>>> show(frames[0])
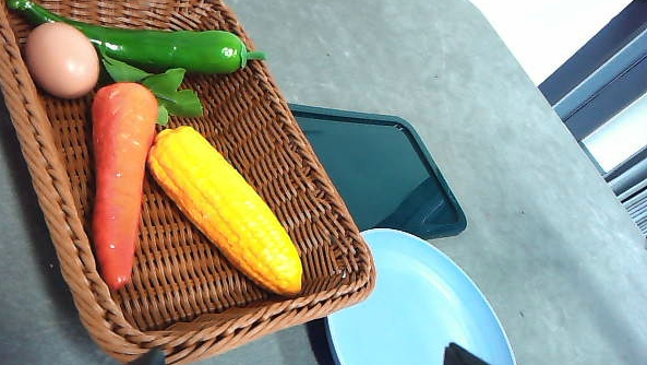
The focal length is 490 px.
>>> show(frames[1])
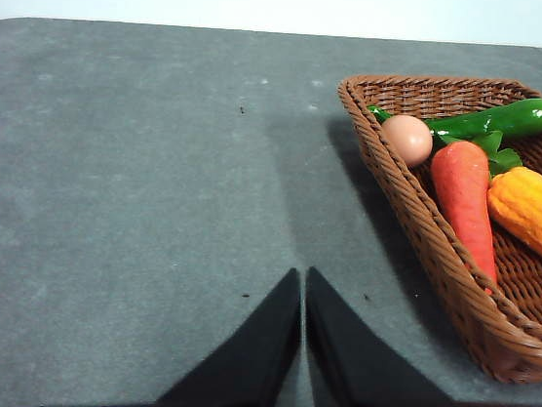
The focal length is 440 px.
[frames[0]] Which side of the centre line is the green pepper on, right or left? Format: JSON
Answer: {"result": "left"}
